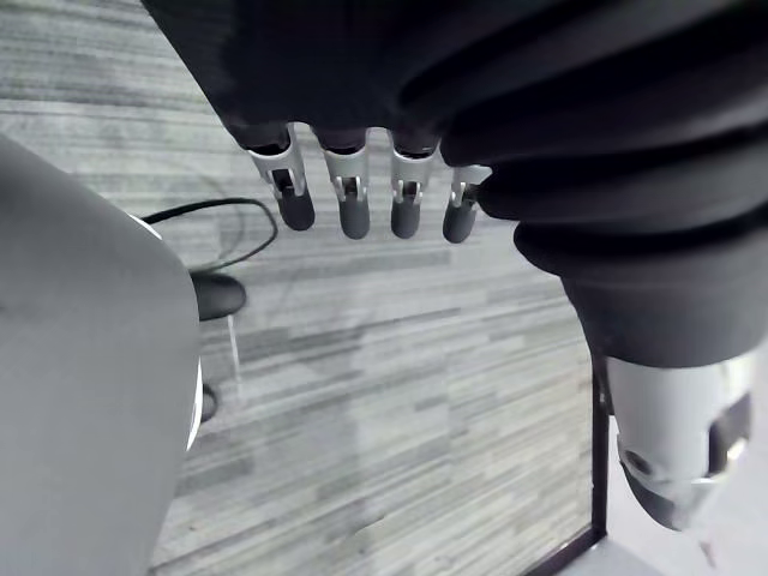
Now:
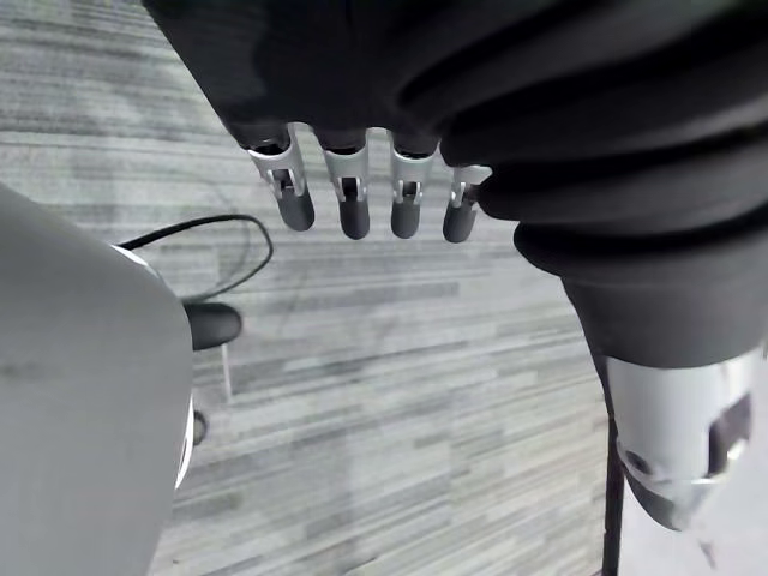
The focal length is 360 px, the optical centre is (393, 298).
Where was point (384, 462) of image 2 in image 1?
[387, 425]
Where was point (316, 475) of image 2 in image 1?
[323, 440]
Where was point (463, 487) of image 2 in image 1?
[462, 447]
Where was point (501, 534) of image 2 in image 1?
[498, 490]
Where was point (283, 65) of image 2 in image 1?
on the gripper
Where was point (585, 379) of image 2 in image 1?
[570, 342]
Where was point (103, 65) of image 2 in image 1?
[97, 32]
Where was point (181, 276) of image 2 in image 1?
[184, 246]
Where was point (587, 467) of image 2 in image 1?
[574, 425]
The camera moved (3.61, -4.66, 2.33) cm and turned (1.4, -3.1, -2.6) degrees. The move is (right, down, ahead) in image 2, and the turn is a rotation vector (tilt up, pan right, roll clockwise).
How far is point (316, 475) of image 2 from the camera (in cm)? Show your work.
Match in image 1: (323, 440)
Lens distortion: small
Without the rotation = (323, 440) rotated by (-1.4, 3.1, 2.6) degrees = (336, 446)
Parallax in y = 446 - 475 = -29 px
Pixels from centre = 446 - 298 = 148 px
Depth = (focal length * move down - pixels from centre * move ahead) / parallax = (360 * (-4.66) - 148 * 2.33) / (-29) = (-1677.6 - 344.84) / (-29) = -2022.44 / (-29) = 69.7 cm
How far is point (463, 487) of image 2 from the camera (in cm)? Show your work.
Match in image 1: (462, 447)
Lens distortion: small
Without the rotation = (462, 447) rotated by (-1.4, 3.1, 2.6) degrees = (476, 463)
Parallax in y = 463 - 487 = -24 px
Pixels from centre = 463 - 298 = 165 px
Depth = (focal length * move down - pixels from centre * move ahead) / parallax = (360 * (-4.66) - 165 * 2.33) / (-24) = (-1677.6 - 384.45) / (-24) = -2062.05 / (-24) = 85.9 cm
